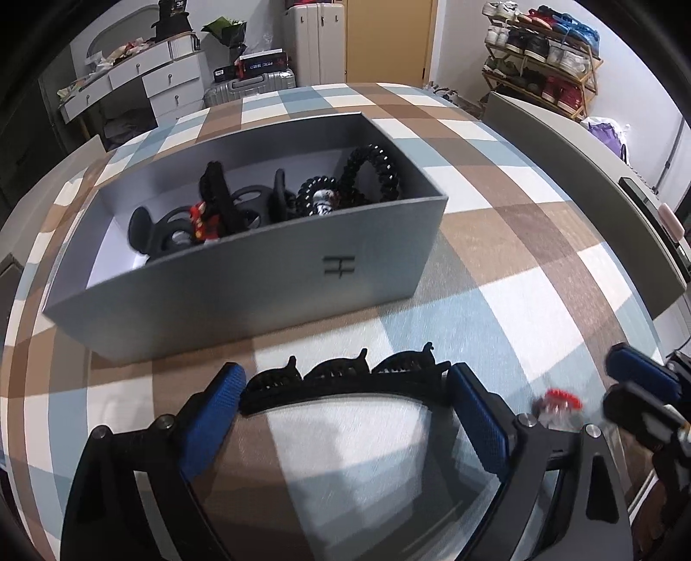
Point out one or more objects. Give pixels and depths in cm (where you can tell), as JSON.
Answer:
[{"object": "white drawer desk", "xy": [143, 82]}, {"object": "shoe rack", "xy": [544, 48]}, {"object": "long black hair clip", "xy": [341, 382], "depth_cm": 10.6}, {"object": "grey open box", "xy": [259, 276], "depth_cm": 8.9}]

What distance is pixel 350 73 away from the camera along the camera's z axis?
5.066 feet

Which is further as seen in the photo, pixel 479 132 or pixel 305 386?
pixel 479 132

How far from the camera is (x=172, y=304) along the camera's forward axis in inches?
3.26

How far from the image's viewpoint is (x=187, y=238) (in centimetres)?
12.9

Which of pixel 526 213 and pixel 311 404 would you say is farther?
pixel 526 213

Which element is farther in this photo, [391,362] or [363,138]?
[363,138]

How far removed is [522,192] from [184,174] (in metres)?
0.284

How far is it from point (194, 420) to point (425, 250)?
0.109m

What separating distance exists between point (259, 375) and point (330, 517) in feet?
0.230

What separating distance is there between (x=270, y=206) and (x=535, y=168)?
316 mm

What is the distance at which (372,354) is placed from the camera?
12.3 centimetres

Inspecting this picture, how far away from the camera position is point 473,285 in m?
0.144

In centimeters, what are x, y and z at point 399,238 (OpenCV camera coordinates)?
(2.0, -2.1, 9.7)

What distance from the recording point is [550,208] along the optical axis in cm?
19.5

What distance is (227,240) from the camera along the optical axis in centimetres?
7.2

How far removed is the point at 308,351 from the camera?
12.3cm

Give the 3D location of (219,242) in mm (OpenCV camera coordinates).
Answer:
(-38, -16, 72)
